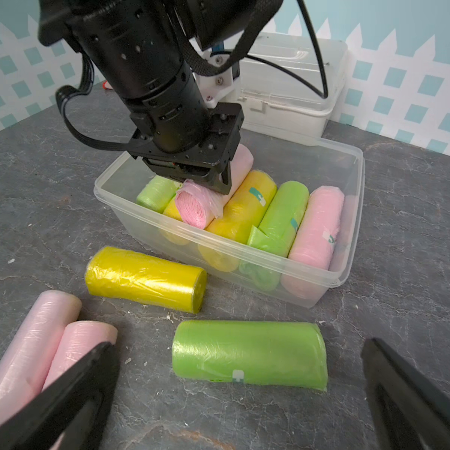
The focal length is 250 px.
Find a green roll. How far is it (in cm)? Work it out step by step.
Location: (221, 350)
Endpoints: (172, 344), (326, 357)
Apparent size = sqrt((326 - 172)**2 + (357 - 344)**2) = 155 px
Real size ~ 14.2 cm
Distance from the camera = focal length * real size / apparent size = 250 * 14.2 / 155 = 22.9 cm
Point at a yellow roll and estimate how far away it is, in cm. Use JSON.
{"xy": [124, 274], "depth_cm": 27.8}
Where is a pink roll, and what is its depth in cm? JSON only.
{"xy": [199, 202], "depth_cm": 28.6}
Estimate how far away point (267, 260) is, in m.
0.233
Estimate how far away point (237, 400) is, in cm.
24.6
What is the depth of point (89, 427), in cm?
8.1
